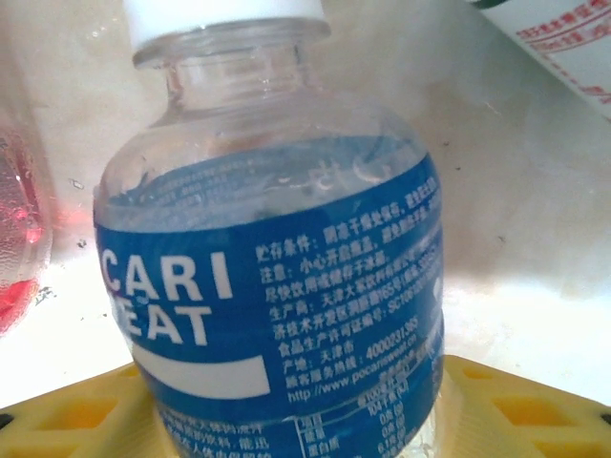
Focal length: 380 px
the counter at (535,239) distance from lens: 0.11 metres
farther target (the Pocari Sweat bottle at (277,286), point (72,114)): point (72,114)
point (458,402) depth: 0.07 metres
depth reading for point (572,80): 0.07 metres
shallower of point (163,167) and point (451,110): point (163,167)
